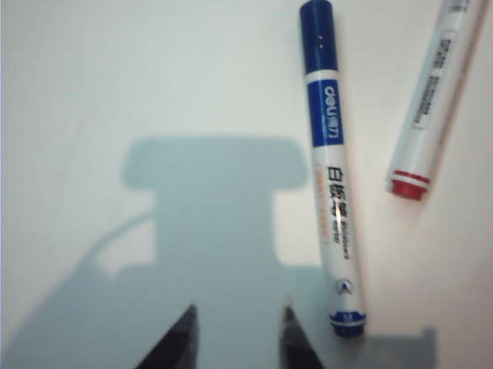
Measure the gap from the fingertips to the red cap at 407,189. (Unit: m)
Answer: That's about 0.098 metres.
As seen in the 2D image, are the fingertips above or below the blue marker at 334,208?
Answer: The fingertips appear below the blue marker at 334,208 in the 2D image.
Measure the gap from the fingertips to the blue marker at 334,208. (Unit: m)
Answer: That's about 0.078 metres.
